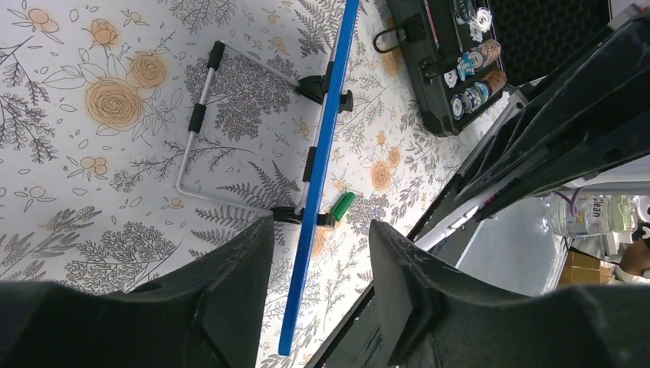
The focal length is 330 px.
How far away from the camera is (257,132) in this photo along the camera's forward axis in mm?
346

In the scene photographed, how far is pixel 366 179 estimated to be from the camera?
1.480 feet

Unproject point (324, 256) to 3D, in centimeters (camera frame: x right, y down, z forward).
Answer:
(-0.2, 8.4, 40.4)

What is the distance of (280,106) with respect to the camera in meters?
0.365

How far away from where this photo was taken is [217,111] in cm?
31.8

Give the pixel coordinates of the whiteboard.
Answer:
(322, 153)

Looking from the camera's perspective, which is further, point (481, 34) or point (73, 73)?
point (481, 34)

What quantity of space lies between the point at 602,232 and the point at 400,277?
1.055 metres

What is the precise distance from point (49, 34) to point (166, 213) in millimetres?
156

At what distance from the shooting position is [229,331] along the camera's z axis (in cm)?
8.4

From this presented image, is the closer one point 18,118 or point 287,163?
point 18,118

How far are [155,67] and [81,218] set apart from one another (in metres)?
0.138

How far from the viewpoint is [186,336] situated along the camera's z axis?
0.060 m

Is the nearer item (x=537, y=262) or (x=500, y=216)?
(x=500, y=216)

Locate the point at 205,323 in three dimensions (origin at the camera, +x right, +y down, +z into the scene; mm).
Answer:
(-25, 28, 68)

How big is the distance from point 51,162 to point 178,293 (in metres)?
0.245

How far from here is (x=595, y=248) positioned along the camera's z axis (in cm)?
139.2

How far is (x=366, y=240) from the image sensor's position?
450 millimetres
